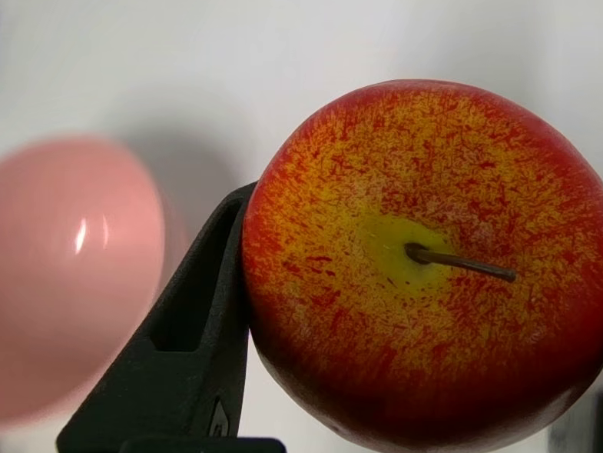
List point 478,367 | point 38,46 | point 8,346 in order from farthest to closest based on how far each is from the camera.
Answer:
point 38,46 → point 8,346 → point 478,367

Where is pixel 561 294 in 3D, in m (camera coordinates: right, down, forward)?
(0.045, 0.012, 0.081)

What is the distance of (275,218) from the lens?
9.7 centimetres

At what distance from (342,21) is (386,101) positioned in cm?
32.9

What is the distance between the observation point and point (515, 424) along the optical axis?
8.2 cm

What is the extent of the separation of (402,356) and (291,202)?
0.035m

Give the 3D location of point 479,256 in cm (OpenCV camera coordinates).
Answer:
(3.2, 0.5, 8.5)

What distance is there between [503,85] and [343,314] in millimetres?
303

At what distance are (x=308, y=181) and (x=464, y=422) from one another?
52 millimetres

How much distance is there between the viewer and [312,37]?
40.0cm

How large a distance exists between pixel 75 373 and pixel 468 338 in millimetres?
279

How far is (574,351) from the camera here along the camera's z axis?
0.261 feet

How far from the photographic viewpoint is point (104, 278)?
341 mm

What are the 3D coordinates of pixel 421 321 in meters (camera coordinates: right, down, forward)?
(0.021, 0.016, 0.083)

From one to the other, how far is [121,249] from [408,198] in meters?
0.287

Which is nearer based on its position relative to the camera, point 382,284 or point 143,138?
point 382,284

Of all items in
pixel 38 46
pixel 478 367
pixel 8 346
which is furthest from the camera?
pixel 38 46

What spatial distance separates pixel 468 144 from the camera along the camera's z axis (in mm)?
92

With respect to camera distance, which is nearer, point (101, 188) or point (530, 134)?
point (530, 134)

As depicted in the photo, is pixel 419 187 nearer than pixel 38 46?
Yes

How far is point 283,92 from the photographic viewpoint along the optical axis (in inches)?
15.18

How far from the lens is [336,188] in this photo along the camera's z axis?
0.307 feet

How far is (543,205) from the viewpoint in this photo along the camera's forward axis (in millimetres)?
86
